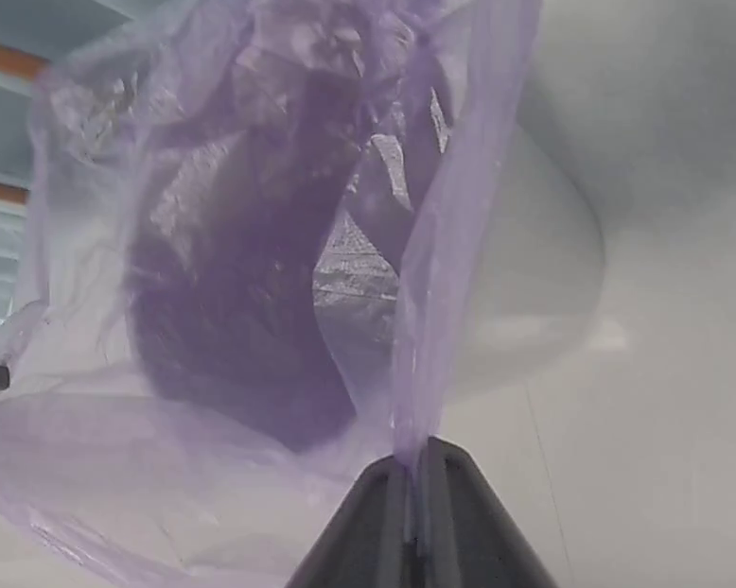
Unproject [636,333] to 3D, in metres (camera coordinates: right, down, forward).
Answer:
(0.181, 0.032, 0.308)

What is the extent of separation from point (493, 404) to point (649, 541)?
0.151 m

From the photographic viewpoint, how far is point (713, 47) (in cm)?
27.1

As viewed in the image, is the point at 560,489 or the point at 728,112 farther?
the point at 560,489

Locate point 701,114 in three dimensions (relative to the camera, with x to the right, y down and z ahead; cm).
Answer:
(23.3, -11.9, 28.0)

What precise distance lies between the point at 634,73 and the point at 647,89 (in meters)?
0.018

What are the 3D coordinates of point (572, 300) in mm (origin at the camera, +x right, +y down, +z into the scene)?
(134, 7, 306)

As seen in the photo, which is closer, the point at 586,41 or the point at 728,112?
the point at 728,112

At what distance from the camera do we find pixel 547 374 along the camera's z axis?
347 millimetres

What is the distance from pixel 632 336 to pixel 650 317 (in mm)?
18

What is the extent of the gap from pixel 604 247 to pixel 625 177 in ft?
0.177

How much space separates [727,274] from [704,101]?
125 millimetres

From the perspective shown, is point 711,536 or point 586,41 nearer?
point 711,536

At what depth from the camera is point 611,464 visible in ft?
1.023

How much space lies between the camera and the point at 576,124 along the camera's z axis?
0.342 meters

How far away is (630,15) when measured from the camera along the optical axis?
0.312 metres

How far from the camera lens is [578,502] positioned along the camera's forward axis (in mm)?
324

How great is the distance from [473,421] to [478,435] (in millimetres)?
12

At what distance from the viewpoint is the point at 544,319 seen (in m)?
0.298

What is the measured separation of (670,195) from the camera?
0.294 metres

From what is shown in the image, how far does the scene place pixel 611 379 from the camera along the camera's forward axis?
31.7 cm
